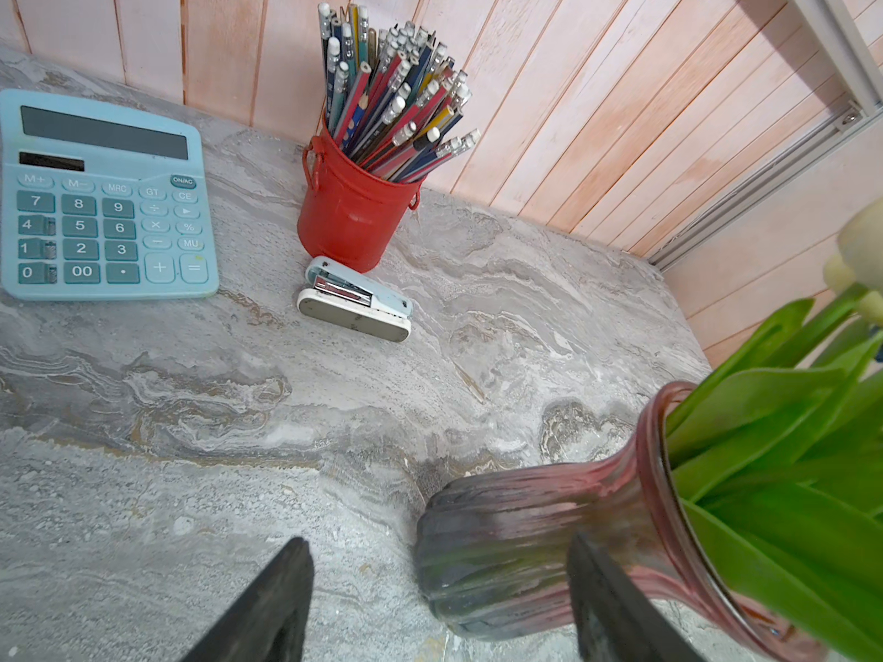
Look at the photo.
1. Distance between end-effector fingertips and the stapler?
258 millimetres
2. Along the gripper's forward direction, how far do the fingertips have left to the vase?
85 millimetres
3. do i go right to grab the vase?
yep
